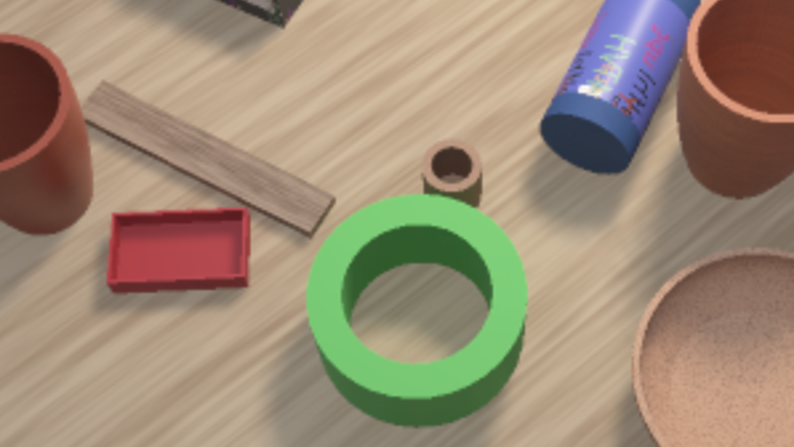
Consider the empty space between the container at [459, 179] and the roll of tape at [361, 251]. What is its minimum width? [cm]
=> 1.0 cm
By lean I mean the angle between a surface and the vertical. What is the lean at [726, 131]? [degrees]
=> 2°
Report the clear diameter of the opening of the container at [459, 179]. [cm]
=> 2.2 cm
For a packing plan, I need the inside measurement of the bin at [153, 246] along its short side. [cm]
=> 3.8 cm
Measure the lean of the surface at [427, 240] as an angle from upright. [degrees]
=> 0°
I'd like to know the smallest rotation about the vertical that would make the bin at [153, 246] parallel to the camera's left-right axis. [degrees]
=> 1°
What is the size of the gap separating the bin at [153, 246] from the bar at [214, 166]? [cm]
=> 0.5 cm
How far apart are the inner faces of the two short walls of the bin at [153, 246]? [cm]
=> 6.9 cm
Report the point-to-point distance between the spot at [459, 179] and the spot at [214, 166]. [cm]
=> 13.7 cm
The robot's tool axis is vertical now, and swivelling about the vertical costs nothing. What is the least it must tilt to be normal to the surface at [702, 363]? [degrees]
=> 0°
